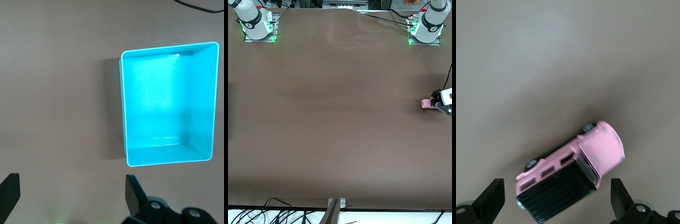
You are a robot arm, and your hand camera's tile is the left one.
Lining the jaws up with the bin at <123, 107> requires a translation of twelve centimetres to the right and three centimetres up.
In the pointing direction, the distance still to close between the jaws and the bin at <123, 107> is thirty-seven centimetres.
